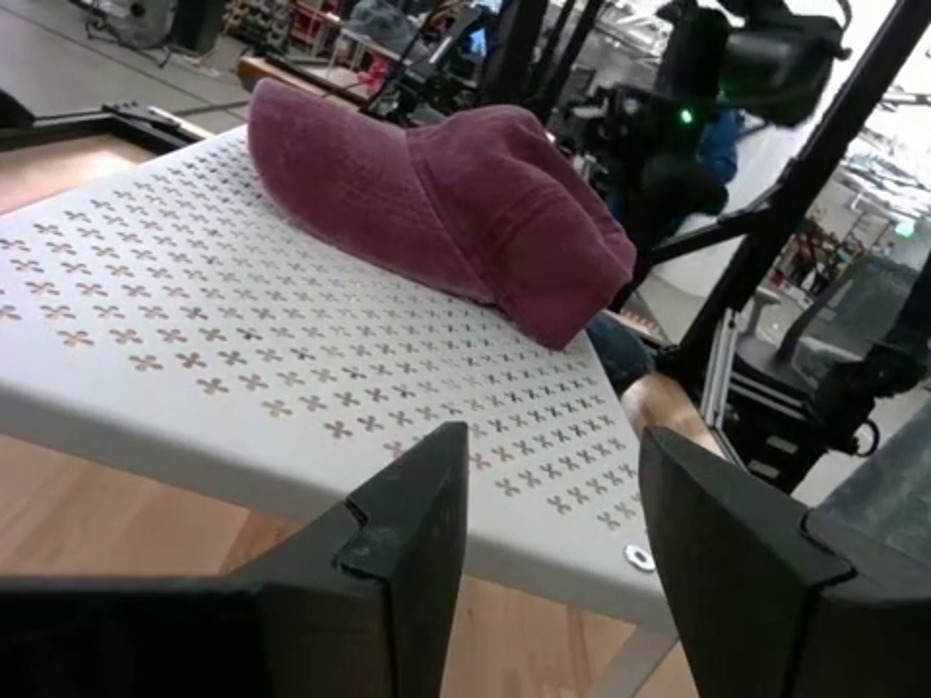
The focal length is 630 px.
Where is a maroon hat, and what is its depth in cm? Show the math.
Location: (454, 200)
Edge pixels: (254, 96), (629, 272)
Apparent span = √((629 − 254)² + (272 − 96)²) = 414 px
Real span ≈ 18.8 cm
Distance = focal length × real span / apparent span = 630 × 18.8 / 414 = 28.6 cm
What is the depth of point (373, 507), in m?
0.07
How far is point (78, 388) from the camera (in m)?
0.14
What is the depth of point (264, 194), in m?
0.28
